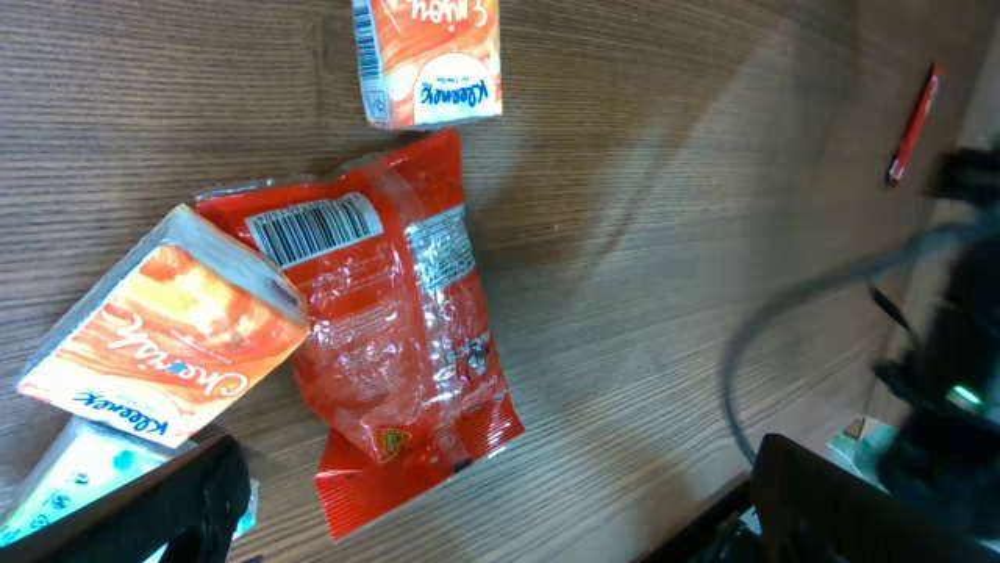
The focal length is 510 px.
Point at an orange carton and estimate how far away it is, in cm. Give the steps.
Location: (185, 326)
Edge pixels: (92, 420), (257, 255)
Apparent size = sqrt((257 - 92)^2 + (420 - 255)^2) = 233 px
True size: about 7.1 cm
Depth = focal length * true size / apparent size = 510 * 7.1 / 233 = 15.5 cm
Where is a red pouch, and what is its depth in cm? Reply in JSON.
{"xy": [363, 233], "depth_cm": 19.0}
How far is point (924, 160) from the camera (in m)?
0.68
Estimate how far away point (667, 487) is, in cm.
48.8
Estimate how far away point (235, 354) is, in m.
0.16
